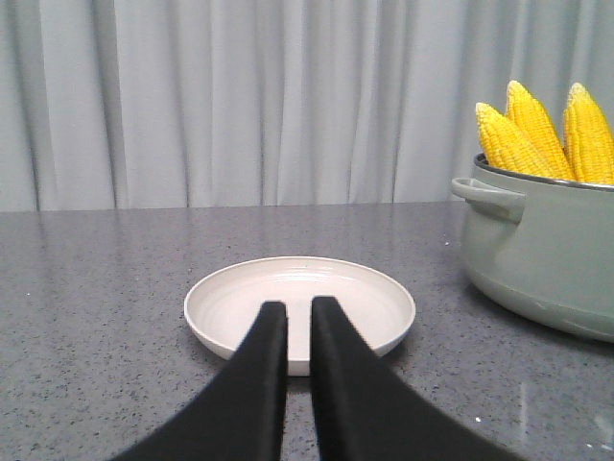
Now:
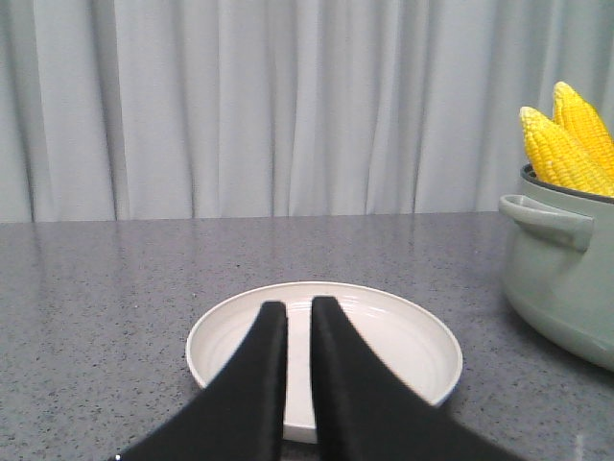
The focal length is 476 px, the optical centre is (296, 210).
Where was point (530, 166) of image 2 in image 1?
[483, 154]
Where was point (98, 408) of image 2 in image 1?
[109, 355]
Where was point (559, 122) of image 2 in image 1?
[510, 116]
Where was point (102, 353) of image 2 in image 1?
[110, 315]
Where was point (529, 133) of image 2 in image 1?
[481, 126]
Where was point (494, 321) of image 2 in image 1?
[452, 289]
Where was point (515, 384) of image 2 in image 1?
[462, 336]
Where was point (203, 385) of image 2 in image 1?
[198, 332]
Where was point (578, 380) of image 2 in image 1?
[515, 333]
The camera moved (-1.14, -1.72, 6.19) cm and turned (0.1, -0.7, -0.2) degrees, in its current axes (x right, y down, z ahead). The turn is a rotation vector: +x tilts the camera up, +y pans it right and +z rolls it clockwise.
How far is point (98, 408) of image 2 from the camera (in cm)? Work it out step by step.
In image 1: (109, 355)
Lens distortion: small
With the camera's turn undone = (109, 355) rotated by (-0.1, 0.7, 0.2) degrees = (115, 355)
Disparity in y = 355 - 408 = -53 px
Pixels from centre = 355 - 210 = 145 px
Depth = (focal length * move down - pixels from centre * move ahead) / disparity = (476 * (-1.72) - 145 * 6.19) / (-53) = (-818.72 - 897.55) / (-53) = -1716.27 / (-53) = 32.4 cm
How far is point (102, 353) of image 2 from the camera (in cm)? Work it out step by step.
In image 1: (110, 315)
Lens distortion: small
With the camera's turn undone = (110, 315) rotated by (-0.1, 0.7, 0.2) degrees = (116, 315)
Disparity in y = 315 - 353 = -38 px
Pixels from centre = 315 - 210 = 105 px
Depth = (focal length * move down - pixels from centre * move ahead) / disparity = (476 * (-1.72) - 105 * 6.19) / (-38) = (-818.72 - 649.95) / (-38) = -1468.67 / (-38) = 38.6 cm
